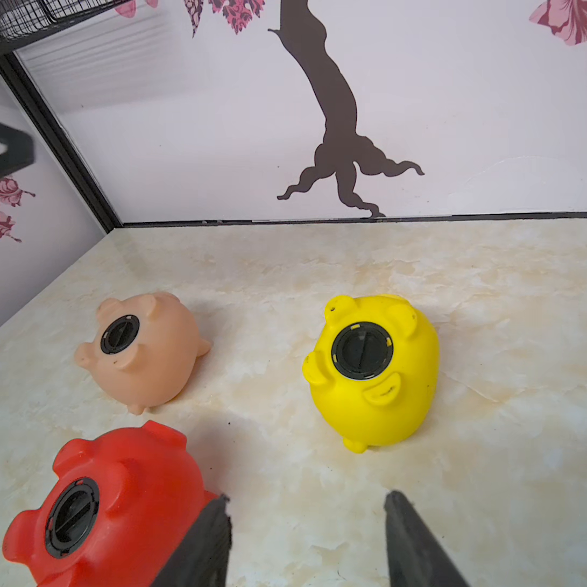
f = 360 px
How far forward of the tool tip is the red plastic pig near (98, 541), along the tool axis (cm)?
7.7
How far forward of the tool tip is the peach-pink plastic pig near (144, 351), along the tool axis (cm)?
23.2
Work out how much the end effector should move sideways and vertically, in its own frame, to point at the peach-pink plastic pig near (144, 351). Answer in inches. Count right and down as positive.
(-6.2, 3.9)
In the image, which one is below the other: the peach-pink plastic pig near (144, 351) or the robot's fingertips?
the robot's fingertips
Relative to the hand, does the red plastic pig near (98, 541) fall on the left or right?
left
